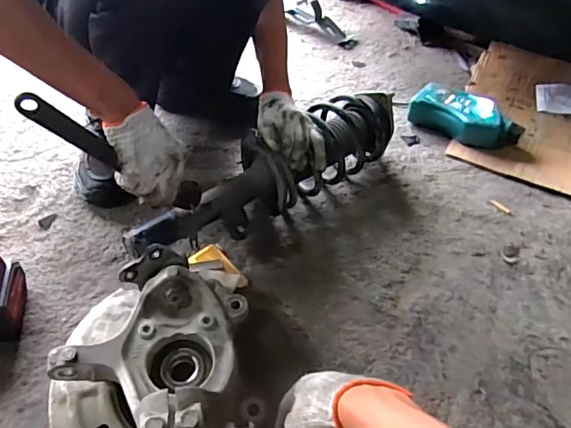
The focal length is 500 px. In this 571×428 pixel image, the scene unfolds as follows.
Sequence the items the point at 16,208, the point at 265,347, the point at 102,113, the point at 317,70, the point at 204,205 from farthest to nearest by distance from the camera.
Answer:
the point at 317,70 > the point at 16,208 > the point at 204,205 > the point at 265,347 > the point at 102,113

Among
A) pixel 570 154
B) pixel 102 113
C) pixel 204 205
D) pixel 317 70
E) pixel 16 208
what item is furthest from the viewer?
pixel 317 70

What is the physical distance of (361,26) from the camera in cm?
143.3

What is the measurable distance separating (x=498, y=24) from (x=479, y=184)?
395mm

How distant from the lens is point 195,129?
1080mm

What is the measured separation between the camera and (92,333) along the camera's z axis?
2.113 ft

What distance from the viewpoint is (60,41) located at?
0.553m

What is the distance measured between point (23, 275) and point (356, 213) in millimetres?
583

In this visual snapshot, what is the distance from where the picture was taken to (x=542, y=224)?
3.057 feet

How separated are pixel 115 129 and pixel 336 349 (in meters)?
0.435

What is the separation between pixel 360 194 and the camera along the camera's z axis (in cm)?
96.8

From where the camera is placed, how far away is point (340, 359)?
72.2 cm

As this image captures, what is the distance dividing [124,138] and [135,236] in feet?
0.589

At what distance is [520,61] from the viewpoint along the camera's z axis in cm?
124.2

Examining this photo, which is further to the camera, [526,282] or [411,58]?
[411,58]

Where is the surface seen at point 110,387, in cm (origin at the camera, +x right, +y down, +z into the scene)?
(-21.6, 21.5, 60.3)

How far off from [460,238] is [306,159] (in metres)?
0.313

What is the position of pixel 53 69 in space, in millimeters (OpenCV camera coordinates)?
(-265, -165, 557)

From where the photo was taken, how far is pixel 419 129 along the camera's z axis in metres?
1.105

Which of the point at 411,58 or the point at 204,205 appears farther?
the point at 411,58

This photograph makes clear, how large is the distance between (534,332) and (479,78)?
0.691m

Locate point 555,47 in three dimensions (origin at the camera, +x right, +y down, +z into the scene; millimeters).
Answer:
(579, -357, 1107)

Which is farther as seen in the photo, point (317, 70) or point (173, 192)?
point (317, 70)
